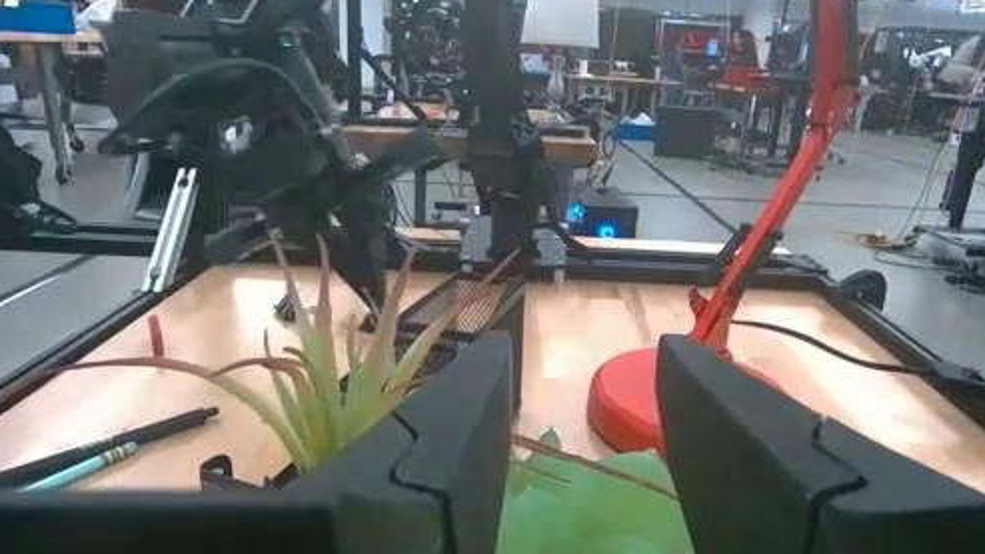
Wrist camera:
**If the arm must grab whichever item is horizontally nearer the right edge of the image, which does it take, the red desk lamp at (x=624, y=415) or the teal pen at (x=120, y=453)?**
the red desk lamp

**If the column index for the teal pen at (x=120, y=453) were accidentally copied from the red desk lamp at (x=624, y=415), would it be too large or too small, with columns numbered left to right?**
too large

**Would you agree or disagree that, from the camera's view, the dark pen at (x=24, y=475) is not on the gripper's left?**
disagree

